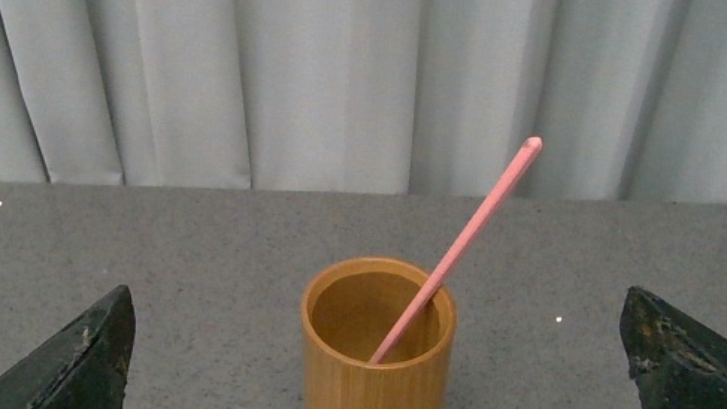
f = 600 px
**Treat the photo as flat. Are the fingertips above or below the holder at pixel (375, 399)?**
Above

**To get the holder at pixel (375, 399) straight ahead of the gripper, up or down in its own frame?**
Down

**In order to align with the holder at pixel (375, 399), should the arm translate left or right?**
Right

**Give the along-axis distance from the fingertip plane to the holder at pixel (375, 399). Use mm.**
117 millimeters

